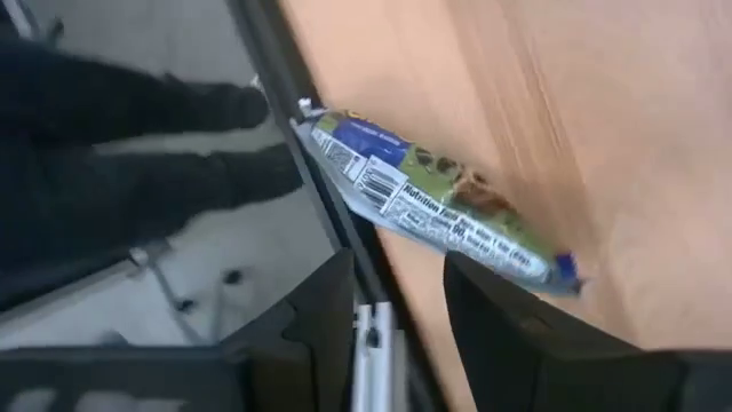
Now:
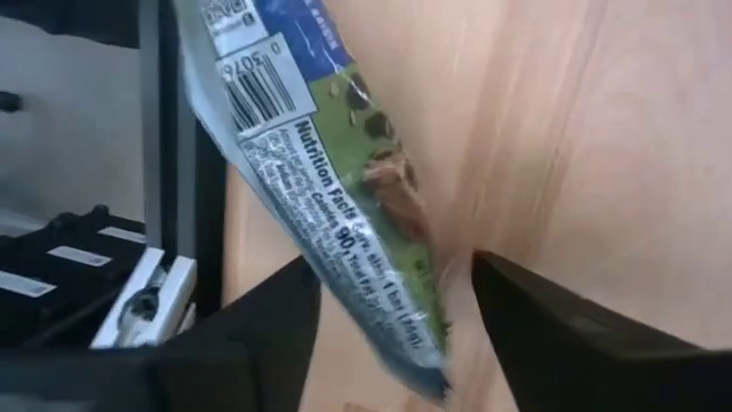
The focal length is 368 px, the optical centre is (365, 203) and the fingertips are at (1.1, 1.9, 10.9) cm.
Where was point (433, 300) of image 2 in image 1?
[525, 235]
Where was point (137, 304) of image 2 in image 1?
[367, 339]
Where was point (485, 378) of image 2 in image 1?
[606, 266]
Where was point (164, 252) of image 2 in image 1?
[369, 305]
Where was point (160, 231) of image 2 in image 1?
[363, 294]
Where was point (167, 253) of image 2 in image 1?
[371, 305]
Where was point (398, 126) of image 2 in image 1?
[456, 158]
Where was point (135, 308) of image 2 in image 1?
[367, 341]
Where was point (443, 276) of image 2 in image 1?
[528, 219]
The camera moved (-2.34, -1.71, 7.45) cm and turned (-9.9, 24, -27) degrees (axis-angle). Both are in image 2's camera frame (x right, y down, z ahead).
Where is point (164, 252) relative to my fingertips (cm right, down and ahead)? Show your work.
In image 1: (369, 305)
Lens distortion: small
Without the rotation = (369, 305) rotated by (9.9, -24, 27) degrees = (177, 200)
Shift in y = 200 - 252 = -52 px
Pixels from centre = 200 - 203 = -3 px
Depth = (focal length · move down - pixels from centre · move ahead) / shift = (368 · (-1.71) - (-3) · 7.45) / (-52) = (-629.28 - (-22.35)) / (-52) = -606.93 / (-52) = 11.7 cm
Right of the camera = (x - centre x) · depth / focal length = (164 - 365) · 11.7 / 368 = -6.4 cm
Down from the camera = (y - centre y) · depth / focal length = (252 - 203) · 11.7 / 368 = 1.6 cm
Offset = (right, down, depth) - fingertips = (-6.4, 1.6, 11.7) - (1.1, 1.9, 10.9) = (-7.5, -0.3, 0.8) cm
If I closed now, would that point be between the fingertips? no
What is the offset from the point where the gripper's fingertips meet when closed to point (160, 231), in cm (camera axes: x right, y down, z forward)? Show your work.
In image 1: (363, 294)
Lens distortion: small
Without the rotation = (363, 294) rotated by (9.9, -24, 27) degrees = (175, 187)
Shift in y = 187 - 231 = -44 px
Pixels from centre = 187 - 203 = -16 px
Depth = (focal length · move down - pixels from centre · move ahead) / shift = (368 · (-1.71) - (-16) · 7.45) / (-44) = (-629.28 - (-119.2)) / (-44) = -510.08 / (-44) = 11.6 cm
Right of the camera = (x - centre x) · depth / focal length = (160 - 365) · 11.6 / 368 = -6.5 cm
Down from the camera = (y - centre y) · depth / focal length = (231 - 203) · 11.6 / 368 = 0.9 cm
Offset = (right, down, depth) - fingertips = (-6.5, 0.9, 11.6) - (1.1, 1.9, 10.9) = (-7.6, -1.0, 0.7) cm
If I closed now, would that point be between the fingertips? no
